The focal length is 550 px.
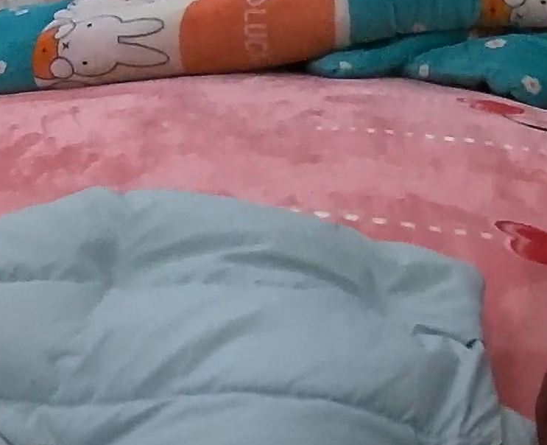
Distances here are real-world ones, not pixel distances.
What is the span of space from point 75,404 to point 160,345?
0.03 metres

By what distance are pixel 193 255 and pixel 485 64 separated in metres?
0.63

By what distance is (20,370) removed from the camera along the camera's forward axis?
0.14 metres

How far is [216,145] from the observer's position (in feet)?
1.50

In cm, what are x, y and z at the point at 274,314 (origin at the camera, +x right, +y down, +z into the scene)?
(0.0, 2.5, 14.7)

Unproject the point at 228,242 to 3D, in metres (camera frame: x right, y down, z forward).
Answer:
(-0.014, 0.006, 0.173)

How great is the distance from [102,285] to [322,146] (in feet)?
0.99

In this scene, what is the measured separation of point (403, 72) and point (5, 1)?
5.713 feet

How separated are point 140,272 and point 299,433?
3.00 inches

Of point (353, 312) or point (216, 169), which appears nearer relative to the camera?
point (353, 312)

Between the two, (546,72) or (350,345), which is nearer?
(350,345)

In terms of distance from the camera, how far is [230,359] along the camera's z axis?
13.5 centimetres

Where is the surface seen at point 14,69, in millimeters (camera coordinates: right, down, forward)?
(-428, -276, 830)

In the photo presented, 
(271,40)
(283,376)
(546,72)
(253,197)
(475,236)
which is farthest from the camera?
(271,40)

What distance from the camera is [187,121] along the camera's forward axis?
0.52 meters

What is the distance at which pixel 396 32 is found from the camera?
74.0cm

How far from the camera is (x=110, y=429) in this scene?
126 mm

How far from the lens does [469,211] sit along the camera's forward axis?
1.067 ft

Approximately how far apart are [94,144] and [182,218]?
0.34m

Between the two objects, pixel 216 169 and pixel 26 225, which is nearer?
pixel 26 225

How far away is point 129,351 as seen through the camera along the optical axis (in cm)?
14.1

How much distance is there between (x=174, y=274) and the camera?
0.17 m

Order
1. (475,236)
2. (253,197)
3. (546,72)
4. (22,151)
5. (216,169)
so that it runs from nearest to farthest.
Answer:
(475,236) → (253,197) → (216,169) → (22,151) → (546,72)
